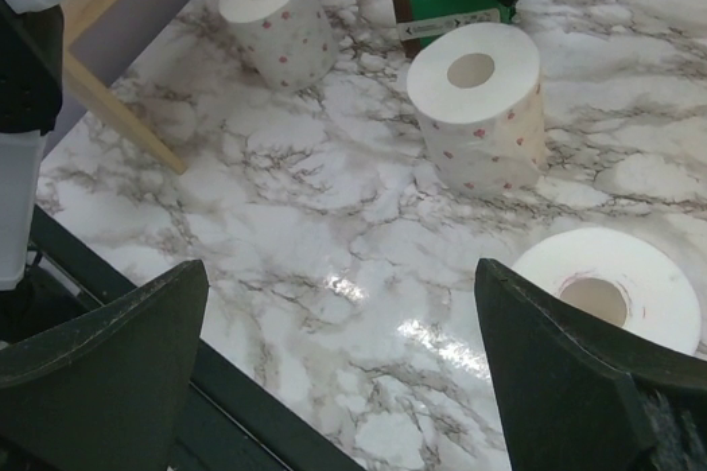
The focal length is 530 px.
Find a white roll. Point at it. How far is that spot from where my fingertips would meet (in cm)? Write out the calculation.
Where the fingertips would meet: at (337, 273), depth ≈ 14.9 cm
White roll: at (276, 18), depth ≈ 56.5 cm
Ahead = object depth − fingertip depth = 56.5 − 14.9 = 41.6 cm
Right of the fingertips ≈ -8.2 cm
Down from the fingertips ≈ -21.8 cm
Distance = √(ahead² + right² + down²) = √(41.6² + (-8.2)² + (-21.8)²) = 47.7 cm
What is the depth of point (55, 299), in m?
0.560
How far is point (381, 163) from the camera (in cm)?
55.7
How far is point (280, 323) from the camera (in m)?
0.500
